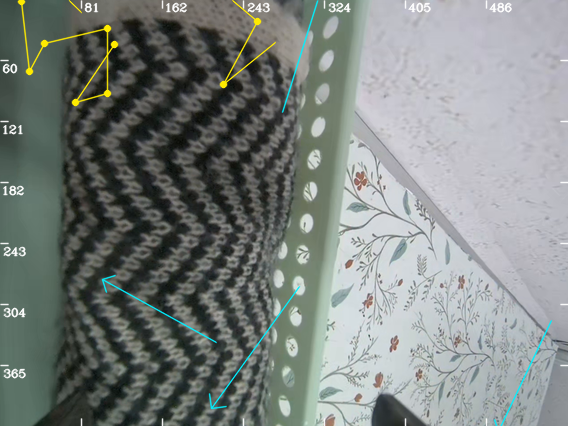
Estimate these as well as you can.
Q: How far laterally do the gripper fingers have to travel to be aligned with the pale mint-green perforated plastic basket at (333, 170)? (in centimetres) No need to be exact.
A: Approximately 4 cm to the right.
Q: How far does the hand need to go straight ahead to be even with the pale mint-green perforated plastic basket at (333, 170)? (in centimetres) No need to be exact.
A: About 6 cm along the axis.
